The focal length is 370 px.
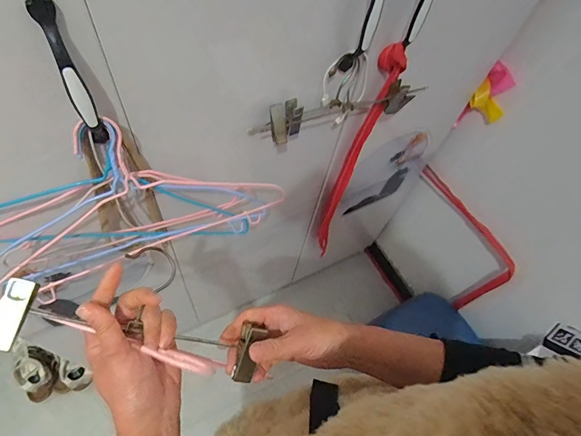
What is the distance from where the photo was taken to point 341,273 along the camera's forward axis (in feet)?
5.18

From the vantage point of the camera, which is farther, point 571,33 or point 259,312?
point 571,33

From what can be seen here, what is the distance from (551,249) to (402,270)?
0.62 metres

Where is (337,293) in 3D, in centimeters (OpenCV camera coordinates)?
(19.4, 32.4, 158.2)

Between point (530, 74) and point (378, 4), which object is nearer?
point (378, 4)

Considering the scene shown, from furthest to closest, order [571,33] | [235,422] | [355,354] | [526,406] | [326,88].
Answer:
[571,33], [326,88], [235,422], [355,354], [526,406]

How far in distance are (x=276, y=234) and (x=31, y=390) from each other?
1.00m

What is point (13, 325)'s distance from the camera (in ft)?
0.95

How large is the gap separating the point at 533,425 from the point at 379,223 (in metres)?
1.29

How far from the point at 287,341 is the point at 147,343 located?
0.14 m

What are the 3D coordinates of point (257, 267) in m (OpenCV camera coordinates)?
(-0.107, 0.156, 1.149)

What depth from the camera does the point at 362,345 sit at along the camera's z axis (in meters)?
0.40

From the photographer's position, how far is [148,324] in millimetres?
338

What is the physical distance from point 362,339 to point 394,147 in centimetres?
90.3

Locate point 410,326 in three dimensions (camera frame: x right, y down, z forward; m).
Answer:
(0.380, 0.350, 1.216)

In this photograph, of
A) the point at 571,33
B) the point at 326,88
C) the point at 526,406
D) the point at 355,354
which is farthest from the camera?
the point at 571,33

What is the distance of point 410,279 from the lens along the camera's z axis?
148.3 cm

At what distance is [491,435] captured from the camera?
19.3cm

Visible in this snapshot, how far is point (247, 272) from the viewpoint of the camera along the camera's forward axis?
1136 millimetres

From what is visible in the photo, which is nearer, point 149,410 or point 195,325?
point 149,410

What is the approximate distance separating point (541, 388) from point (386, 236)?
129.1 cm

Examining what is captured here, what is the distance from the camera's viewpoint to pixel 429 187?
1.21 metres

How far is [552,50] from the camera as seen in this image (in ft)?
2.53
